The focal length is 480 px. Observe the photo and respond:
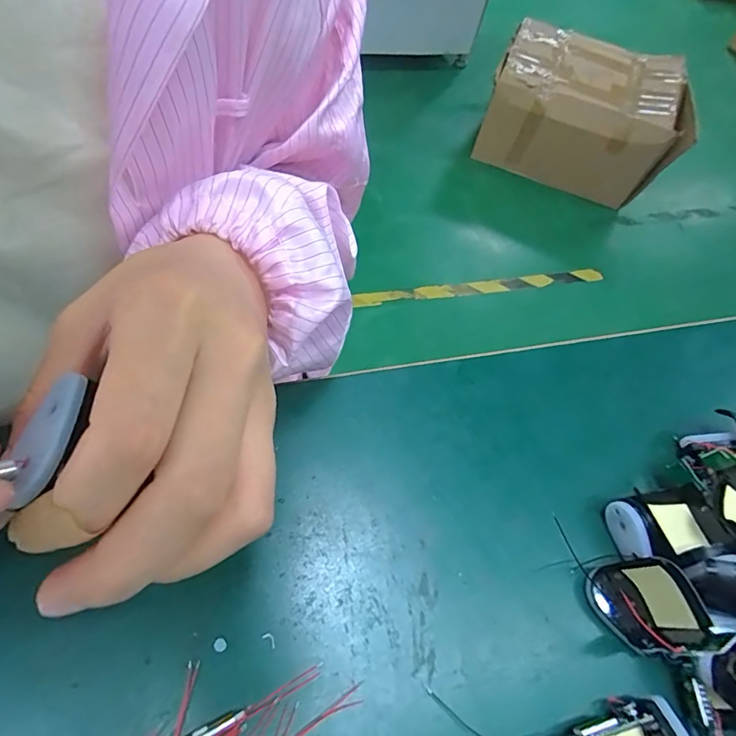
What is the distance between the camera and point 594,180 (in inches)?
58.90

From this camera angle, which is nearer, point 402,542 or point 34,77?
point 34,77

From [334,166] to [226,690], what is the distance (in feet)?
0.909

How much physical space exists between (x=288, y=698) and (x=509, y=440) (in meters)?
0.162

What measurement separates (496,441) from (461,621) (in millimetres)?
91

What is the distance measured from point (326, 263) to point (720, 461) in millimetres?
213

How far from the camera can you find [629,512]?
244 mm

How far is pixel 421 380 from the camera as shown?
28.4cm

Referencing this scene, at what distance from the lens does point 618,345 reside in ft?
1.061

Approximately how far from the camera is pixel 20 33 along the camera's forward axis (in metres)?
0.152

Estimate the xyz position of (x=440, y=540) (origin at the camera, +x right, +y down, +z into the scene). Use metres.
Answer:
(0.035, 0.083, 0.248)

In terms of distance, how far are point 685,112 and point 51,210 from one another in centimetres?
176.7

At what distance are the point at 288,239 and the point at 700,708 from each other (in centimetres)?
25.6

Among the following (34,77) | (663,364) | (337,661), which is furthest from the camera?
(663,364)

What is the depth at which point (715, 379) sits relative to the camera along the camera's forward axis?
1.026ft

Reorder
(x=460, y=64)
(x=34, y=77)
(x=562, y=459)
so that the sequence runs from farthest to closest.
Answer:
(x=460, y=64)
(x=562, y=459)
(x=34, y=77)

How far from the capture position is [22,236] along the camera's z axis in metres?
0.191

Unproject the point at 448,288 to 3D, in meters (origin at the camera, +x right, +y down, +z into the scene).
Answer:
(0.214, -0.217, 1.281)

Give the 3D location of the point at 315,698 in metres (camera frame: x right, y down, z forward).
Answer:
(-0.022, 0.134, 0.210)

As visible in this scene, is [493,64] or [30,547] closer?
[30,547]

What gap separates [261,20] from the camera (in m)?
0.201

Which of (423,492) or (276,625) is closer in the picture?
(276,625)

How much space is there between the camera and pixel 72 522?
0.358 ft
